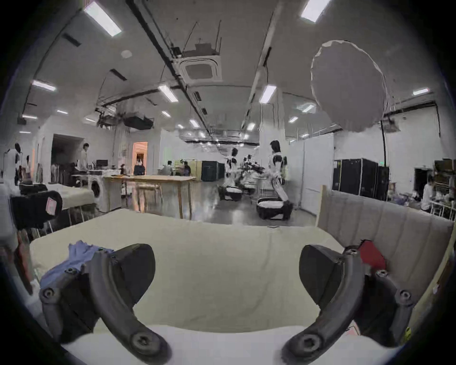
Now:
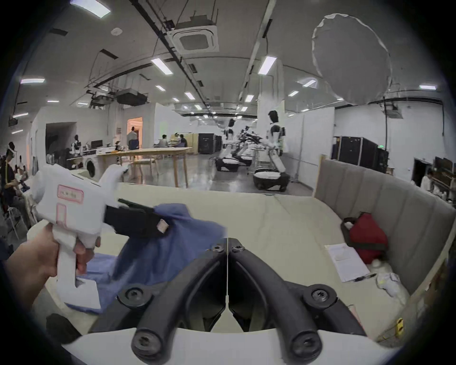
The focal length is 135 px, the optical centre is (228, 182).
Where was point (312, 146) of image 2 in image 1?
[314, 172]
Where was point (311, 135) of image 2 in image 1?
[313, 162]
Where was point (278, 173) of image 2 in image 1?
[281, 202]
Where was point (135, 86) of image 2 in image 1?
[142, 110]
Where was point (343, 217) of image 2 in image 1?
[345, 245]
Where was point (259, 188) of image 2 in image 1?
[263, 218]
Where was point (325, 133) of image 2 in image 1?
[326, 158]
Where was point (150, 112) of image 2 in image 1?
[155, 137]
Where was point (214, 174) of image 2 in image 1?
[217, 203]
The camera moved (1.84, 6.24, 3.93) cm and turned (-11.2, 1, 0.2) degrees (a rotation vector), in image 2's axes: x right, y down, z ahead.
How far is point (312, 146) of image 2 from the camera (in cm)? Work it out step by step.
In image 1: (314, 172)
Lens distortion: too large to triangulate
Estimated depth ≈ 253.1 cm
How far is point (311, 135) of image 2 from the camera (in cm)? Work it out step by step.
In image 1: (313, 162)
Lens distortion: too large to triangulate
Estimated depth ≈ 251.3 cm
